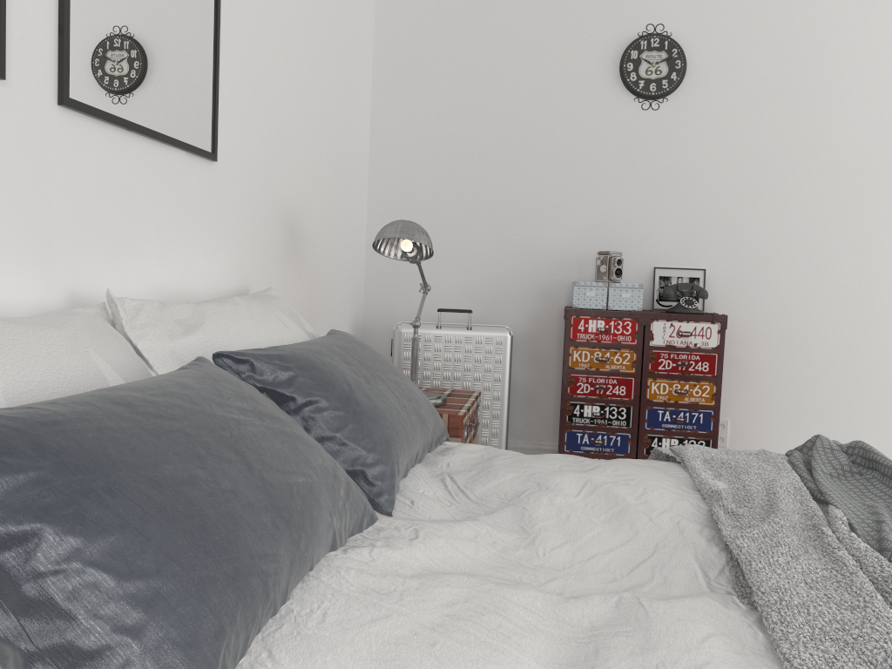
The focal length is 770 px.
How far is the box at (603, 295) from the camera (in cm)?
383.0
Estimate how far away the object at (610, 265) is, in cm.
382.2
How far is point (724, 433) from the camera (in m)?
3.932
